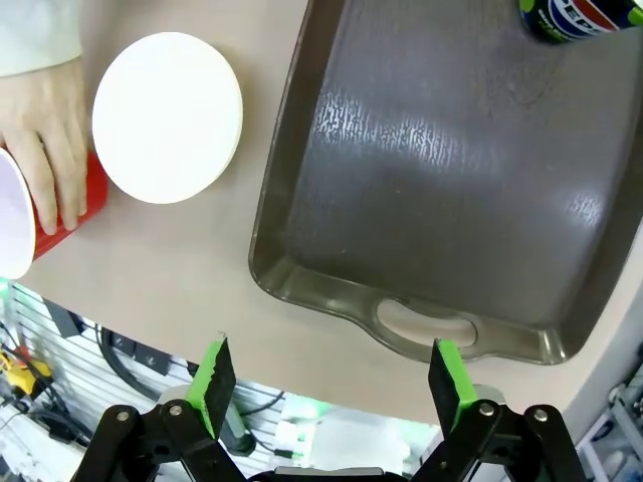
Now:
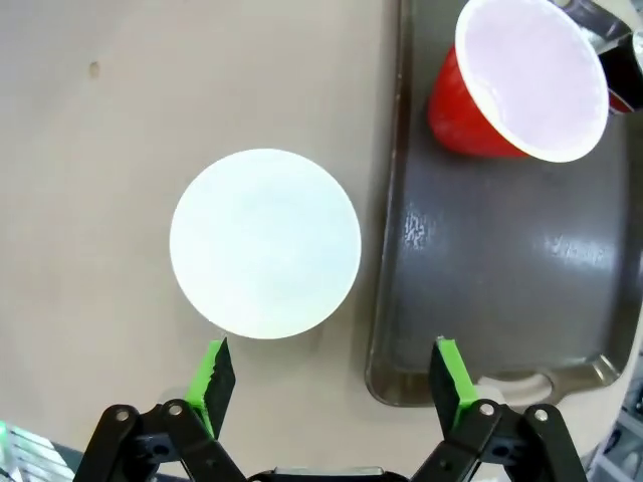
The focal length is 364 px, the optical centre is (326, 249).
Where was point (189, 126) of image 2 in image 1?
[139, 14]
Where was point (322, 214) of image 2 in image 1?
[209, 92]
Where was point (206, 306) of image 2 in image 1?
[111, 168]
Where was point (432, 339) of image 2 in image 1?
[336, 243]
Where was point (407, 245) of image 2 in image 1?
[318, 136]
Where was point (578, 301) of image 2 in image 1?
[532, 252]
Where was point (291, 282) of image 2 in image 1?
[181, 154]
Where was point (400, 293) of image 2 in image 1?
[305, 186]
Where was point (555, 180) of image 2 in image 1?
[522, 99]
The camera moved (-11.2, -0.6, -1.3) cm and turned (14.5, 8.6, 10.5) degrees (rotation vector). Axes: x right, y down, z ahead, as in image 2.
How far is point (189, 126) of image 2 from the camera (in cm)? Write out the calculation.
In image 1: (139, 14)
Lens distortion: too large to triangulate
Depth: about 24.6 cm
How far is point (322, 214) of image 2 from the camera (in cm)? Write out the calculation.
In image 1: (209, 92)
Lens distortion: too large to triangulate
Depth: about 21.7 cm
